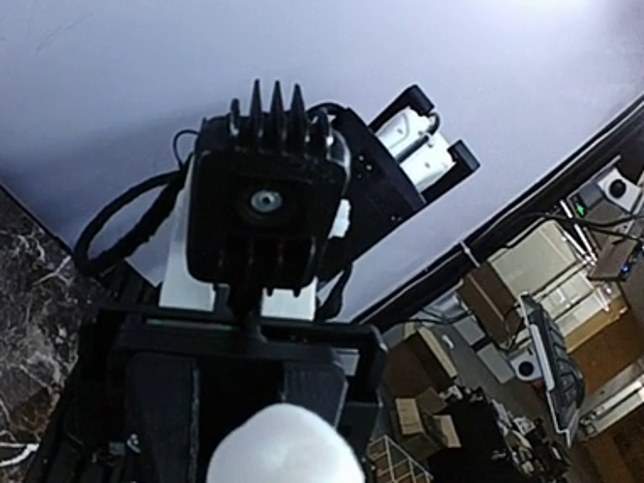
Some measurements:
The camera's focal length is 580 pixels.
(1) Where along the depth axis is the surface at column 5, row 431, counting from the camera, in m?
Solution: Approx. 0.420 m.
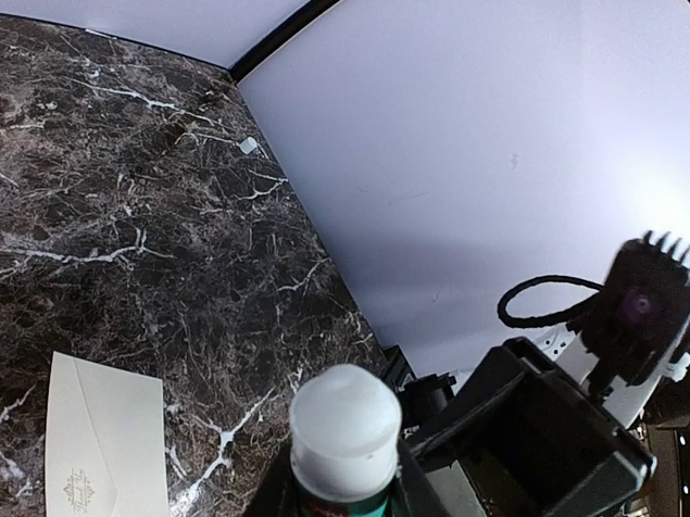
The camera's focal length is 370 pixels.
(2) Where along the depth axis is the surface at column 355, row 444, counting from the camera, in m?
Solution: Approx. 0.060 m.
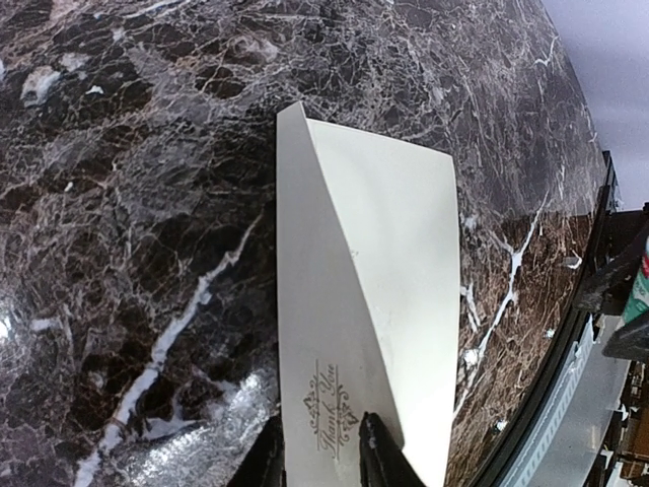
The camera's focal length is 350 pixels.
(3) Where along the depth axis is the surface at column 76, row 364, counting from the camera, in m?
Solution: Approx. 0.092 m.
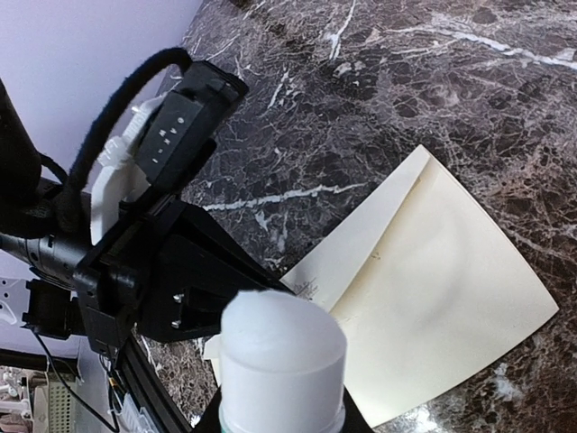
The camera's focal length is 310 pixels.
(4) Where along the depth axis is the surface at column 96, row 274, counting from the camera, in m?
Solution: Approx. 0.109 m.
